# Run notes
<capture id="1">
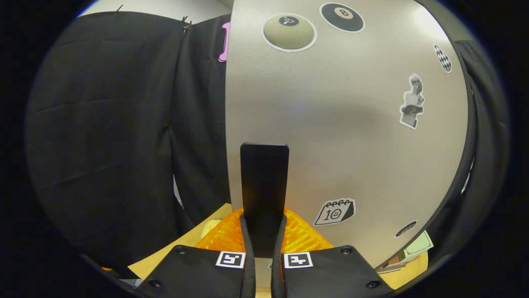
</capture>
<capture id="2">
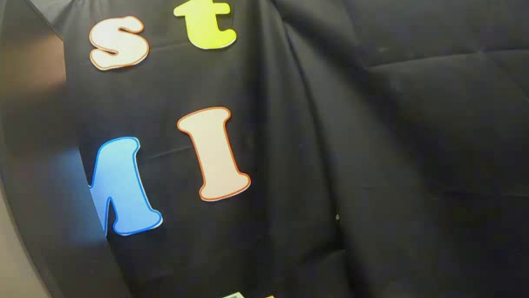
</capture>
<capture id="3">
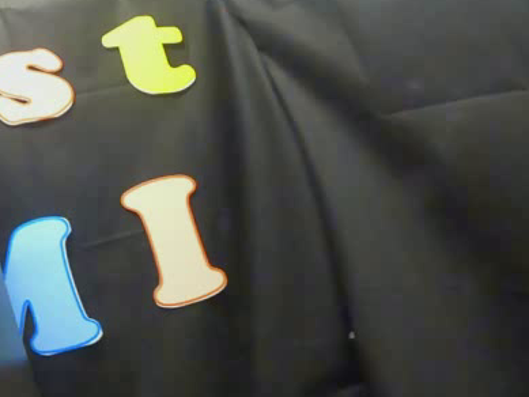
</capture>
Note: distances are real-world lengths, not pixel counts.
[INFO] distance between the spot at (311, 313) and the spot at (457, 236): 15 inches
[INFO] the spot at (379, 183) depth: 33 inches
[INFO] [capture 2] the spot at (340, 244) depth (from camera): 32 inches
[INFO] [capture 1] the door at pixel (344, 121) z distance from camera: 5 inches
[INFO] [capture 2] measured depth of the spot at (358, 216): 30 inches
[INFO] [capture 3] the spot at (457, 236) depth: 29 inches
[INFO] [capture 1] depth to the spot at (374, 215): 6 inches
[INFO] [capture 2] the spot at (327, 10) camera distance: 29 inches
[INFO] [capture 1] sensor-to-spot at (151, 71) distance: 16 inches
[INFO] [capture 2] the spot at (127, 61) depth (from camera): 29 inches
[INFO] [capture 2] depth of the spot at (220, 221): 31 inches
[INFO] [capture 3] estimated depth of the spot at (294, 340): 36 inches
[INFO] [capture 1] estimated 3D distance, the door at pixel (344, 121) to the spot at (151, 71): 24 inches
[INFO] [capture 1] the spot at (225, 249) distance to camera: 3 inches
